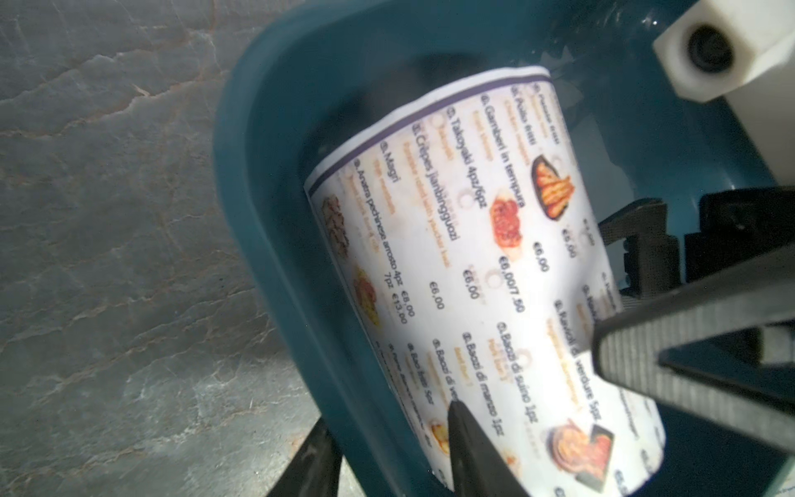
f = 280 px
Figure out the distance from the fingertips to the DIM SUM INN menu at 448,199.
2.7 in
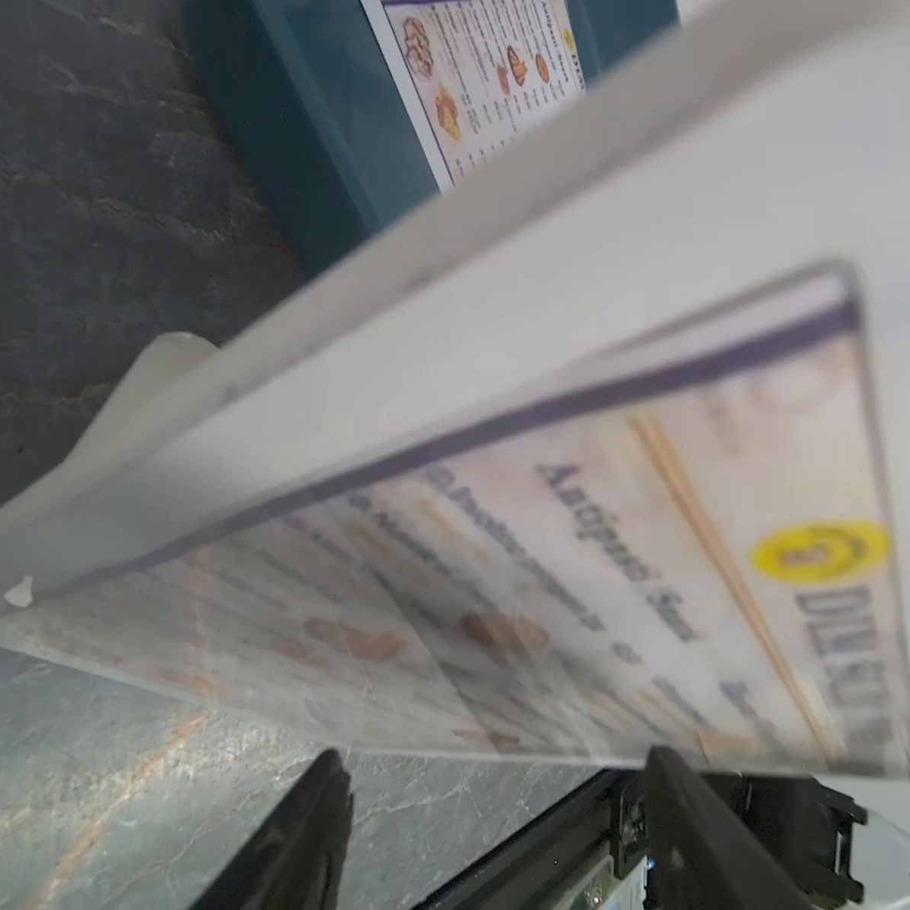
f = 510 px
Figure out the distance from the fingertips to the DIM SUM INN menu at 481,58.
13.5 in
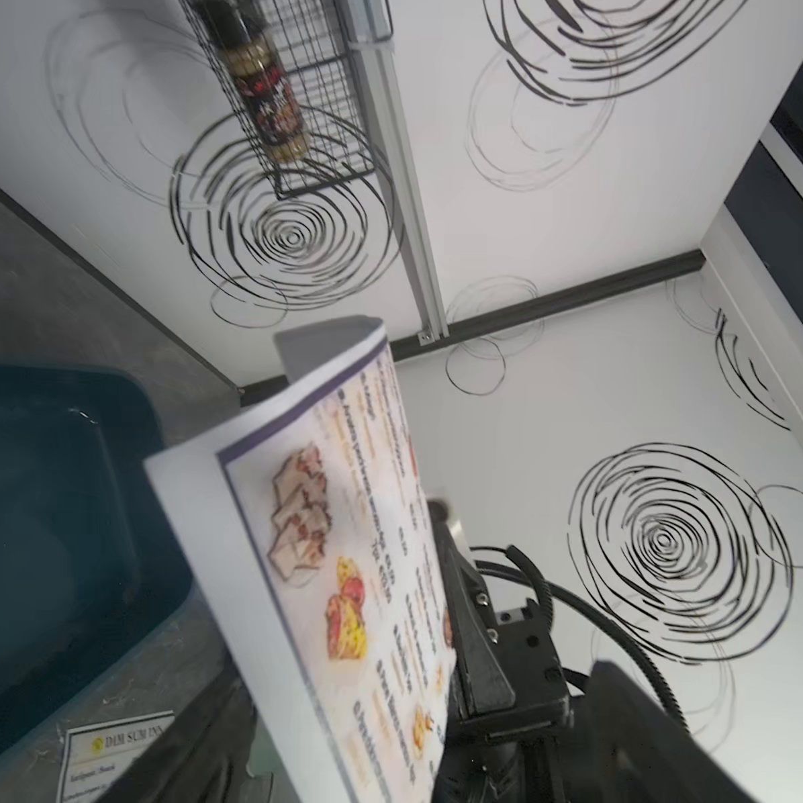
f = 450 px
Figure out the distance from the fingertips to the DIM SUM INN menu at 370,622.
0.8 in
